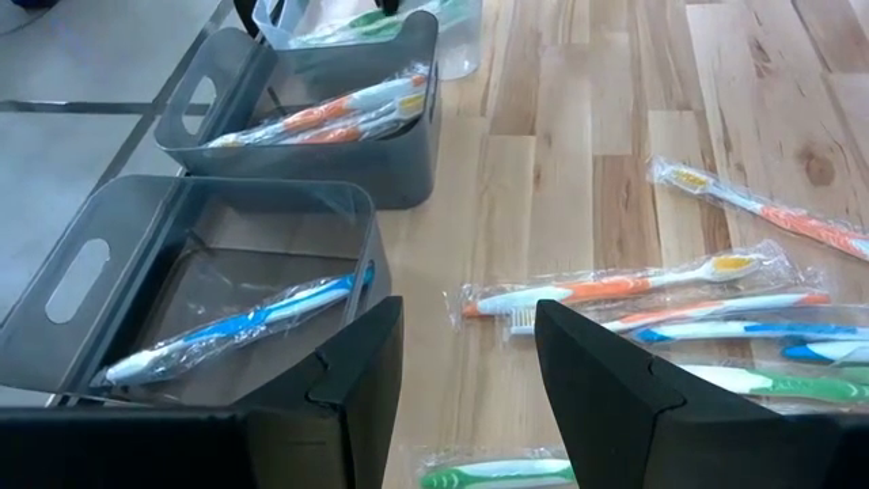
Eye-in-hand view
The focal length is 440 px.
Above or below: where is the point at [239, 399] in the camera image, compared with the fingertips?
In the camera image, the point at [239, 399] is below the fingertips.

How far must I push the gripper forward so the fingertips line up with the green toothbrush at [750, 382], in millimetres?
Around 104 millimetres forward.

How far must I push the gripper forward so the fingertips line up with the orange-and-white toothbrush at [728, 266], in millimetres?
Around 156 millimetres forward.

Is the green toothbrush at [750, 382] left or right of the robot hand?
The green toothbrush at [750, 382]? right.

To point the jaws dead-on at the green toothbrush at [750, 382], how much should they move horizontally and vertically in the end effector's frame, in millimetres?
The in-plane displacement from the gripper axis to the green toothbrush at [750, 382] amounts to 161 millimetres right and 95 millimetres down.

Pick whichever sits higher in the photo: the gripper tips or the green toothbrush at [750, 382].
The gripper tips are higher in the photo.

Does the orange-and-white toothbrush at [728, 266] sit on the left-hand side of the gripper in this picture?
No

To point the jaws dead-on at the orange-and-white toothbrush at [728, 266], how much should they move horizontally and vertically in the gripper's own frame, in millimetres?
Move the gripper 171 millimetres right and 48 millimetres down.

